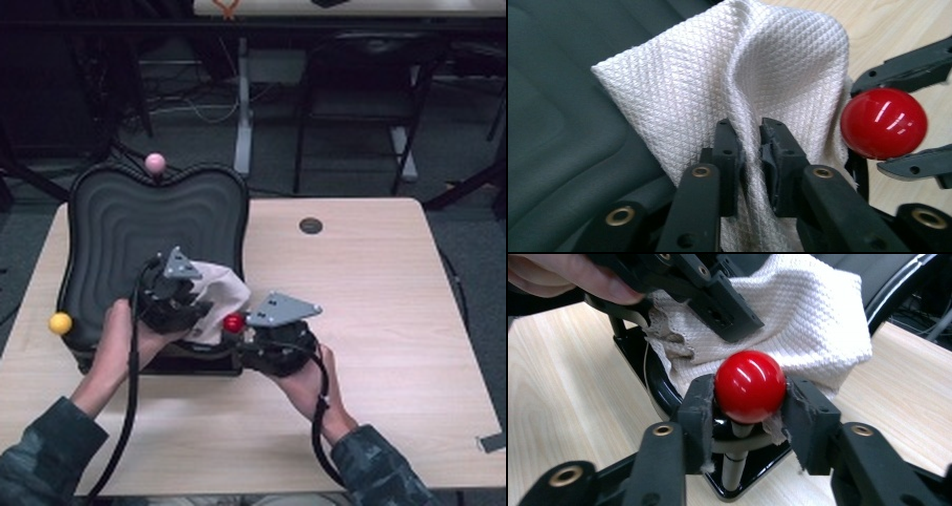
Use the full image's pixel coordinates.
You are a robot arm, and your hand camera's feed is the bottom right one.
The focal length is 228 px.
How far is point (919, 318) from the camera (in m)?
1.661
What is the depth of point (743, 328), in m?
0.125
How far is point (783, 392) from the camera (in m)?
0.088
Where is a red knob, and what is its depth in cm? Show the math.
Pixel: (749, 384)
Edge pixels: (750, 350), (750, 422)
Span in pixels = 422 − 350 = 72 px
Real span ≈ 2.7 cm
Depth = focal length × real span / span in pixels = 228 × 2.7 / 72 = 8.6 cm
